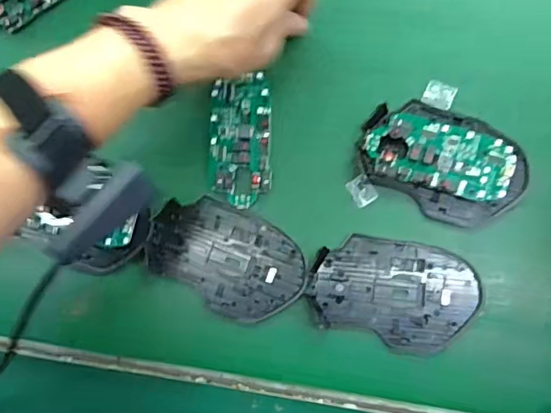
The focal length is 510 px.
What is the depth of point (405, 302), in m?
0.35
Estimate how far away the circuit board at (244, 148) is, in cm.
36.7
